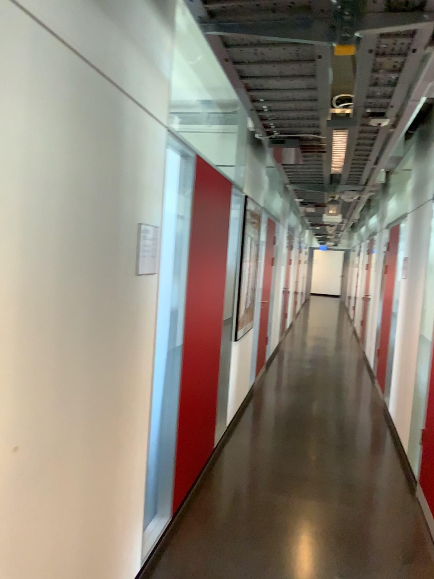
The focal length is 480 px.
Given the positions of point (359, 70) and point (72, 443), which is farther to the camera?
point (359, 70)

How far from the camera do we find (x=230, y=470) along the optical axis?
3551 mm

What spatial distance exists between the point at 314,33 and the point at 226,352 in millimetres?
2712

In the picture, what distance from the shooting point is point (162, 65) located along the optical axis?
2016 mm

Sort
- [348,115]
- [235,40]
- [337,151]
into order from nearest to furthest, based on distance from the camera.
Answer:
1. [235,40]
2. [348,115]
3. [337,151]

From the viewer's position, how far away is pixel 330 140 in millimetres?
2893

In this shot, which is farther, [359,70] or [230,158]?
[230,158]

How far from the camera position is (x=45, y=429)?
1.38 meters

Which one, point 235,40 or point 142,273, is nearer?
point 235,40

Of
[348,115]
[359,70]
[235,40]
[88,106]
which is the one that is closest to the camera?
[88,106]

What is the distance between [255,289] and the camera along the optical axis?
486cm

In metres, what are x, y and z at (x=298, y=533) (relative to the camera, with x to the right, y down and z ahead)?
(0.48, 1.45, 2.79)

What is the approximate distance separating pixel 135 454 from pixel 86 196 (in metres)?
1.16

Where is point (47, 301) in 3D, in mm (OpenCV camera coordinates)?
(-470, 49, 1341)

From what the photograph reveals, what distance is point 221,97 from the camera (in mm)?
4180

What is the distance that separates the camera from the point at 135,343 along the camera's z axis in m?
2.00

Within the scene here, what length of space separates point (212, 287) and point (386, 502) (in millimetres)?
1865

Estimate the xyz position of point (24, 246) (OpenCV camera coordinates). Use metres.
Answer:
(-0.48, -0.09, 1.21)

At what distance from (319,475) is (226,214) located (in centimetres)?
203

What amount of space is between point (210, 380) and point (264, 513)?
926mm

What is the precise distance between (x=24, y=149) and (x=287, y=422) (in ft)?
13.0

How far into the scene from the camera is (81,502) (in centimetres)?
164

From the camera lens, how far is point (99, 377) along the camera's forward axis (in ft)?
5.56
